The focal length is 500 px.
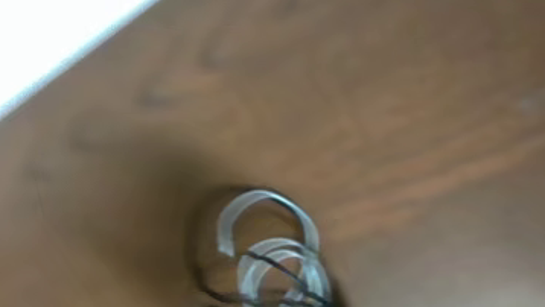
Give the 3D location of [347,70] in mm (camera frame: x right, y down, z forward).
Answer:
(75, -81, 490)

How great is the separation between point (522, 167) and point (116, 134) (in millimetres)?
450

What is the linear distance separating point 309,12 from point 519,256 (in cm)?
31.1

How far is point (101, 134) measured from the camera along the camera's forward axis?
62.3 cm

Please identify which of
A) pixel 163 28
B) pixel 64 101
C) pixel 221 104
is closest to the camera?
pixel 221 104

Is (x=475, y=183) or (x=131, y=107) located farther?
(x=131, y=107)

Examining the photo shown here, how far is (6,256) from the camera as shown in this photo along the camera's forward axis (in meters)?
0.672

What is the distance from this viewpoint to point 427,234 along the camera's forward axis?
43.3cm

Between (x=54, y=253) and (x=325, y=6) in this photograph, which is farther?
(x=54, y=253)

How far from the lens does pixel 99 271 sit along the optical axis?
59.8 centimetres

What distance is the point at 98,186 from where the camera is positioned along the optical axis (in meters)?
0.616

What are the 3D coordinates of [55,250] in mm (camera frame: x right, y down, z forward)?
(-268, 121, 634)

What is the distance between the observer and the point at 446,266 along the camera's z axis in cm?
42.1

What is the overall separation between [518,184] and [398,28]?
0.184 m

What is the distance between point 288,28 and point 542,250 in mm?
326

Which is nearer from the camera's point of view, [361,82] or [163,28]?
[361,82]

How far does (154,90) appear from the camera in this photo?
0.595 metres

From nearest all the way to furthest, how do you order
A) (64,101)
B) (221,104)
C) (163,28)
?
(221,104) < (163,28) < (64,101)

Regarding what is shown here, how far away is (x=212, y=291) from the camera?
1.725ft

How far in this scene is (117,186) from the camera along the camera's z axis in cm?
60.2

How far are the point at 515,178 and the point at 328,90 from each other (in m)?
0.196

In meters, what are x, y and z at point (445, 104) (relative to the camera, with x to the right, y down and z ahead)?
(0.158, -0.045, 0.442)

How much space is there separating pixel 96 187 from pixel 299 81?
0.284 metres
